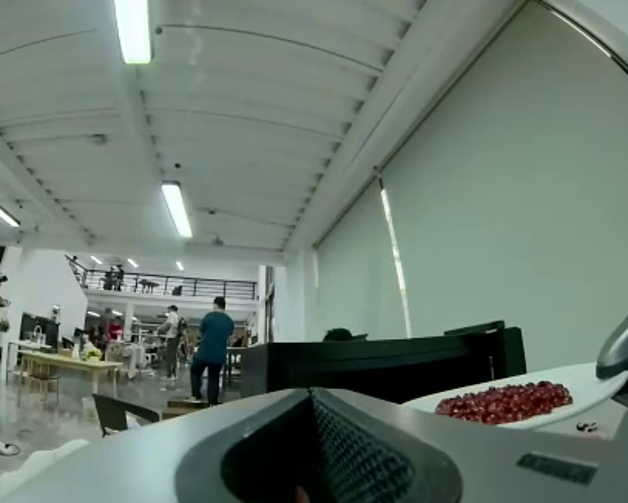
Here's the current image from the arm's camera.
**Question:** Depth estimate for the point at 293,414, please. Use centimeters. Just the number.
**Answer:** 8.3

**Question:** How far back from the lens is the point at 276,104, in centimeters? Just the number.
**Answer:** 188.3

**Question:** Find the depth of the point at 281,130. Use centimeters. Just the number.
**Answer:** 212.8

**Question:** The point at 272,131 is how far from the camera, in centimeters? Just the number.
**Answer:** 214.0

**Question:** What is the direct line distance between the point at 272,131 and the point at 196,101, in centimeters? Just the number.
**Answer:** 74.4

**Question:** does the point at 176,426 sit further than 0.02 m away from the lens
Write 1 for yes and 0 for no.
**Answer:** 1

